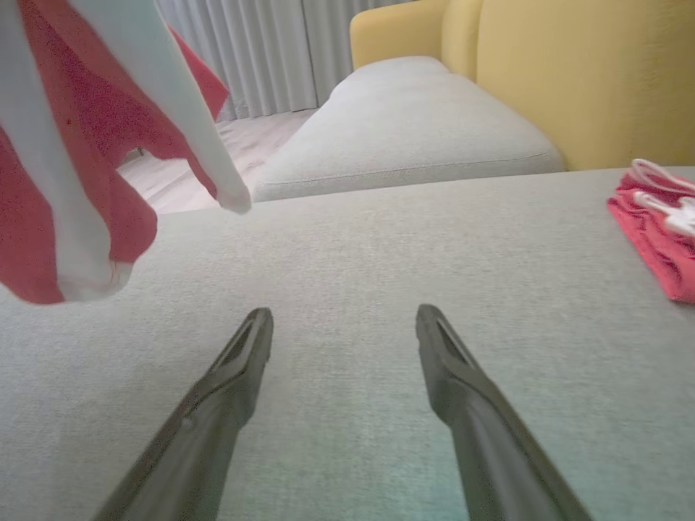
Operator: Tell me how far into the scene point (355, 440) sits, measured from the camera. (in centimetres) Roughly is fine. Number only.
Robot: 15
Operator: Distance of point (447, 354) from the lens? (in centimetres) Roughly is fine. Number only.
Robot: 8
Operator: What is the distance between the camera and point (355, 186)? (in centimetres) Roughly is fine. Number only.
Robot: 63
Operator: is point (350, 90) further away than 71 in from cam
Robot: No
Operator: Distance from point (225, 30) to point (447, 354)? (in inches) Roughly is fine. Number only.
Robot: 163
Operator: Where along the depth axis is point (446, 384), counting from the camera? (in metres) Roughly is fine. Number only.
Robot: 0.08
